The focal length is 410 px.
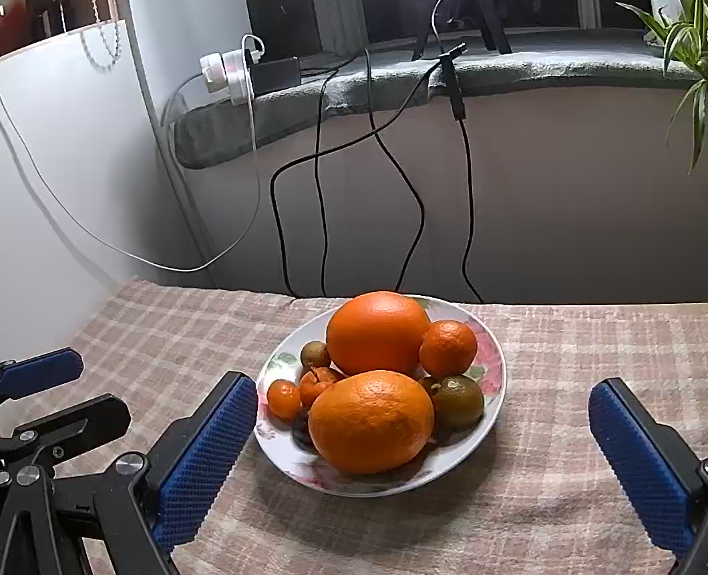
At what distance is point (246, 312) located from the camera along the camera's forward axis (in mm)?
438

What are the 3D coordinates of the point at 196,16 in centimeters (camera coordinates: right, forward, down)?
(-31.4, 60.0, -48.5)

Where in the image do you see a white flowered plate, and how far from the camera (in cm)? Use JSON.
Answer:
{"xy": [493, 403], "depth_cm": 23.3}

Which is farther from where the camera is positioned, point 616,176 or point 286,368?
point 616,176

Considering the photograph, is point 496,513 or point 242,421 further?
point 496,513

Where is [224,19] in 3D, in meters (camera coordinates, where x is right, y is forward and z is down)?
(-0.279, 0.662, -0.517)

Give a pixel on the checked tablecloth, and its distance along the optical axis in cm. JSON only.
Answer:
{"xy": [618, 362], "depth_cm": 25.8}

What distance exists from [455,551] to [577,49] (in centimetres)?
58.0

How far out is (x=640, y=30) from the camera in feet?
2.321

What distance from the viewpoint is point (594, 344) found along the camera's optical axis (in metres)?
0.281

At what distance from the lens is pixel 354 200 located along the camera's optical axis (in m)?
0.514

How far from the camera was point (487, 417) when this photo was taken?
0.227 meters

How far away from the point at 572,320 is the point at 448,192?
214 mm

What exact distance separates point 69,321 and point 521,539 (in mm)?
594

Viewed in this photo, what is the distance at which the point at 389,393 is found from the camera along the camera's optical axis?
0.213m

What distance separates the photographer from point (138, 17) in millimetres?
494

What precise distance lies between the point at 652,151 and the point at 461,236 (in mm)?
246

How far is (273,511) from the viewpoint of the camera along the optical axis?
0.792 feet

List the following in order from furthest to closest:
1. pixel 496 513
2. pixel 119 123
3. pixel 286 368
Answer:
pixel 119 123 → pixel 286 368 → pixel 496 513
